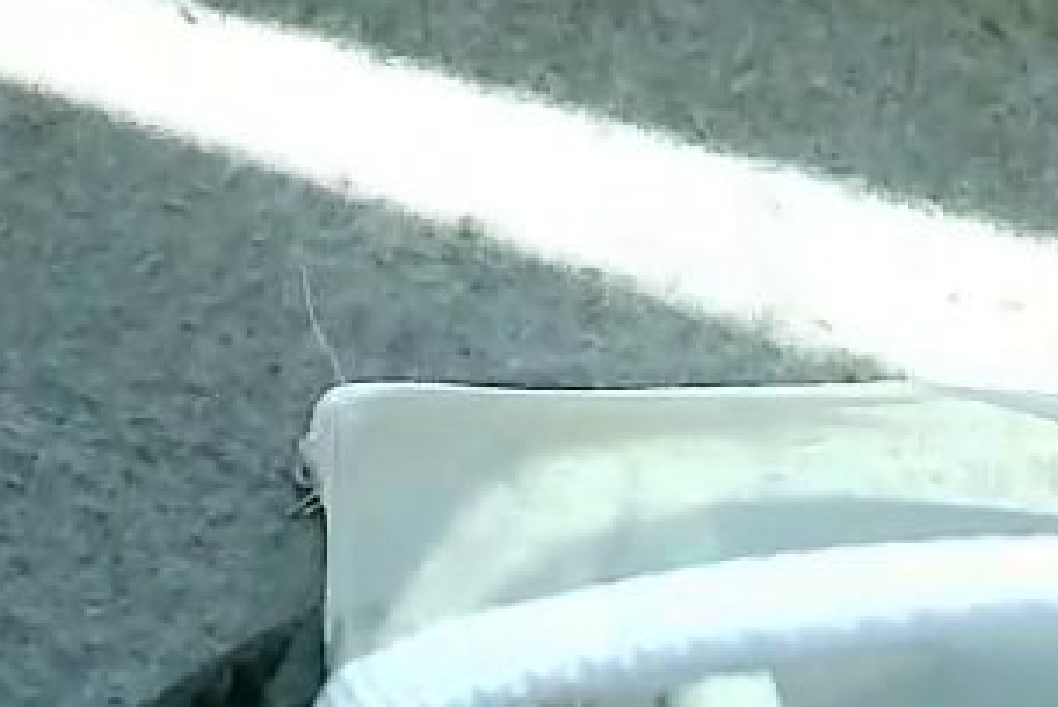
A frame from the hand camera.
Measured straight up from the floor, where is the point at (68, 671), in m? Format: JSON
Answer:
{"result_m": 0.000}
